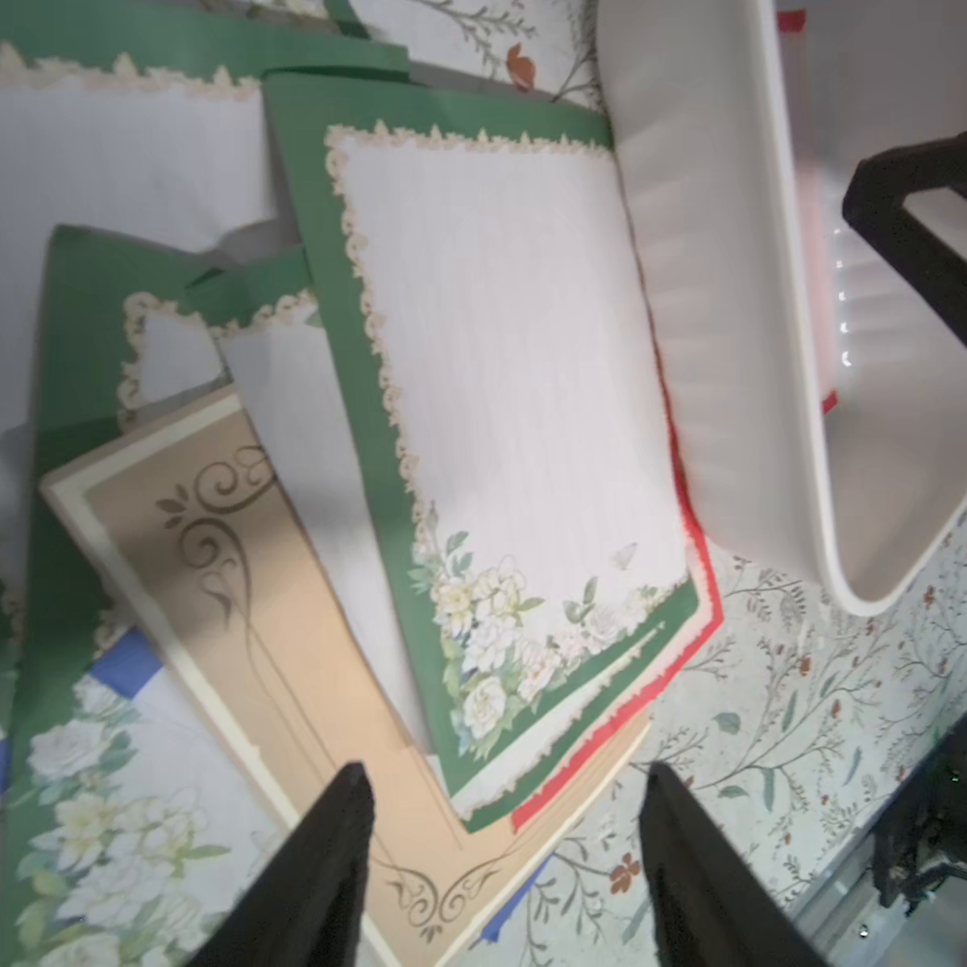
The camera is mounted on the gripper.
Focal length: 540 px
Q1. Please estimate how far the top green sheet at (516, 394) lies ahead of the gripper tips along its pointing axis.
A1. roughly 0.085 m

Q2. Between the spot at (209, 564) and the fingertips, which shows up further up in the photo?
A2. the spot at (209, 564)

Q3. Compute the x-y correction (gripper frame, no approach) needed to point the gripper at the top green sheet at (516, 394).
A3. right: 0.004 m / up: 0.040 m

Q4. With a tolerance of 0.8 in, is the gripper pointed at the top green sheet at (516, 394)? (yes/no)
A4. no

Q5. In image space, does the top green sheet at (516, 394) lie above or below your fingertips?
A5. above

